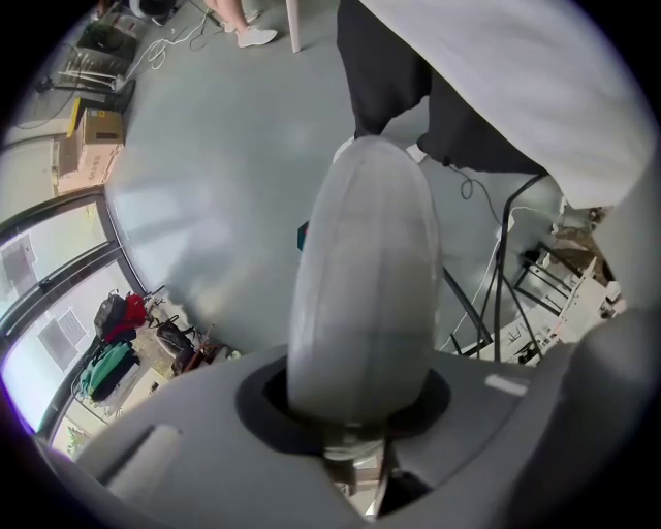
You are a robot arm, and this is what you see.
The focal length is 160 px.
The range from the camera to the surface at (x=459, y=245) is 100.0 cm.
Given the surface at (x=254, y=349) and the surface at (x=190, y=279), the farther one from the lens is the surface at (x=254, y=349).
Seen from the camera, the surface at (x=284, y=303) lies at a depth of 119.8 cm.
